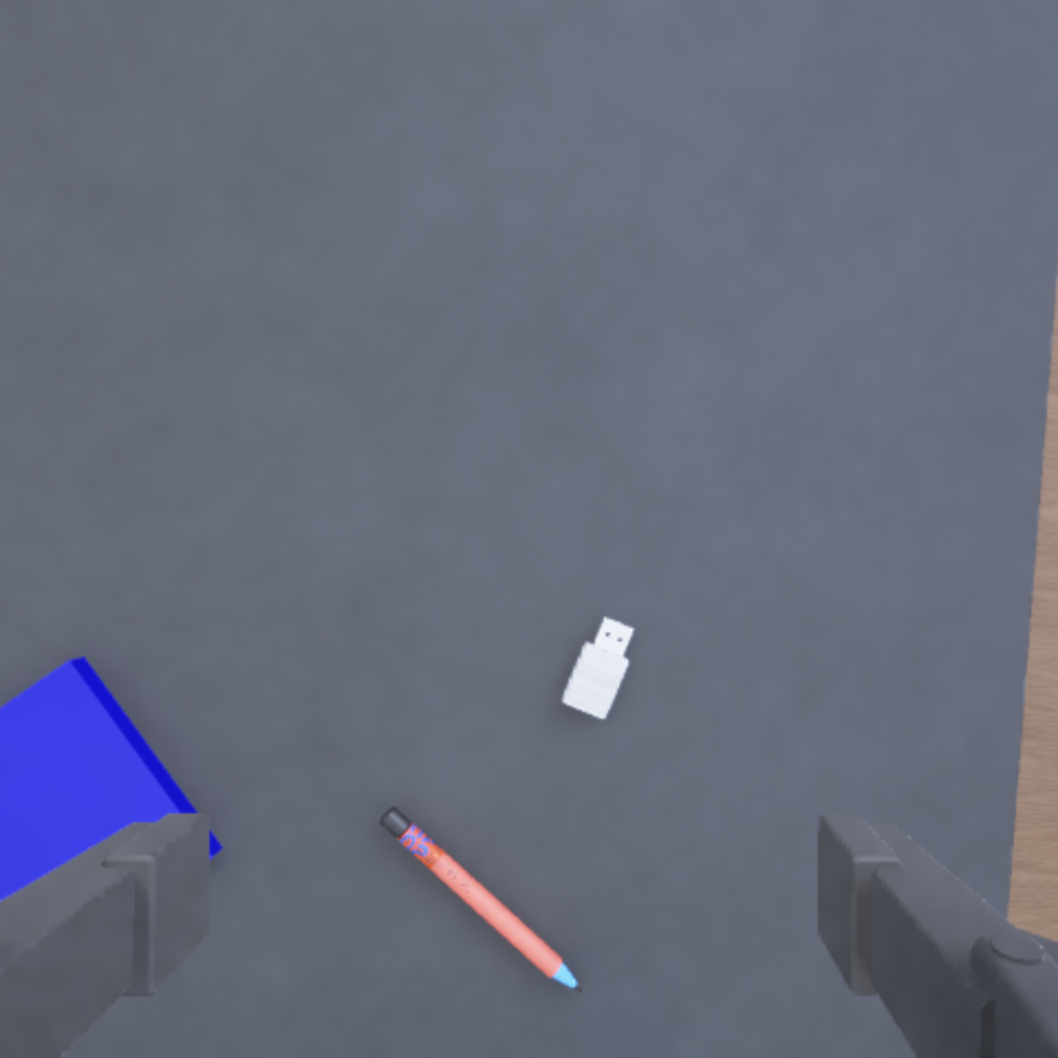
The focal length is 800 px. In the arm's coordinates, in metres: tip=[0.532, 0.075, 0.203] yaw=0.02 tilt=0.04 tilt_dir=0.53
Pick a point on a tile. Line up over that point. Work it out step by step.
Tile: pixel (23, 794)
Where the gripper would land: (539, 666)
Offset right in the picture ~ -0.190 m
Offset up in the picture ~ -0.044 m
Picture right, in the arm's axes = (cos(yaw), sin(yaw)) = (cos(0.02), sin(0.02)) = (1.000, 0.020)
Picture up, in the arm's axes = (-sin(yaw), cos(yaw)) = (-0.020, 1.000)
Move = offset right * picture right + offset up * picture up = -0.190 * (1.000, 0.020) + (-0.044) * (-0.020, 1.000) = (-0.189, -0.048) m
Target = tip + move = (0.532, 0.075) + (-0.189, -0.048) = (0.343, 0.027) m
Distance to move = sqrt((-0.189)**2 + (-0.048)**2) = 0.195 m
Lined up already (within 0.02 m)? 0.195 >= 0.02, so no
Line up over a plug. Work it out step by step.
Plug: pixel (598, 671)
Where the gripper would land: (539, 666)
Offset right in the picture ~ 0.022 m
Offset up in the picture ~ 0.000 m
Picture right, in the arm's axes = (cos(yaw), sin(yaw)) = (cos(0.02), sin(0.02)) = (1.000, 0.020)
Picture up, in the arm's axes = (-sin(yaw), cos(yaw)) = (-0.020, 1.000)
Move = offset right * picture right + offset up * picture up = 0.022 * (1.000, 0.020) + 0.000 * (-0.020, 1.000) = (0.022, 0.000) m
Target = tip + move = (0.532, 0.075) + (0.022, 0.000) = (0.554, 0.075) m
Distance to move = sqrt(0.022**2 + 0.000**2) = 0.022 m
Lined up already (within 0.02 m)? 0.022 >= 0.02, so no
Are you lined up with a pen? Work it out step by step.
Pen: pixel (477, 895)
Where the gripper would land: (539, 666)
Offset right in the picture ~ -0.024 m
Offset up in the picture ~ -0.086 m
Picture right, in the arm's axes = (cos(yaw), sin(yaw)) = (cos(0.02), sin(0.02)) = (1.000, 0.020)
Picture up, in the arm's axes = (-sin(yaw), cos(yaw)) = (-0.020, 1.000)
Move = offset right * picture right + offset up * picture up = -0.024 * (1.000, 0.020) + (-0.086) * (-0.020, 1.000) = (-0.022, -0.086) m
Target = tip + move = (0.532, 0.075) + (-0.022, -0.086) = (0.510, -0.011) m
Distance to move = sqrt((-0.022)**2 + (-0.086)**2) = 0.089 m
Lined up (within 0.02 m)? 0.089 >= 0.02, so no
